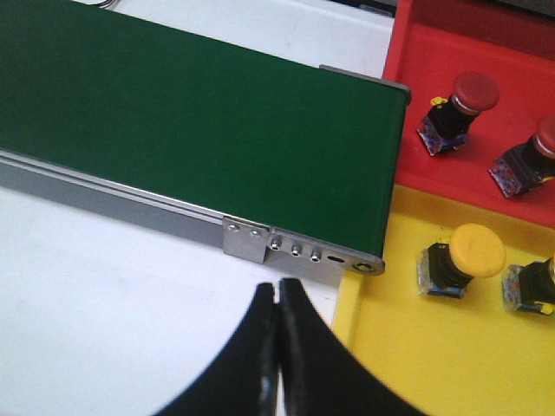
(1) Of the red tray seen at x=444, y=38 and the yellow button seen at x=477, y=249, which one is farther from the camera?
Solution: red tray
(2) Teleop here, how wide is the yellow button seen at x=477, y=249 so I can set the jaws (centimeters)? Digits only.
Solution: 3.7
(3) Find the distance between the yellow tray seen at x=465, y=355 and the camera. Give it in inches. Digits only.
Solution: 12.7
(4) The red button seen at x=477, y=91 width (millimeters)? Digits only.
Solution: 36
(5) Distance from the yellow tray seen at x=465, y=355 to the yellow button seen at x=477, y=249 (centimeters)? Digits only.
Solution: 9.4
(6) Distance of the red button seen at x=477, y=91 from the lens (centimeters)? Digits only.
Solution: 34.3
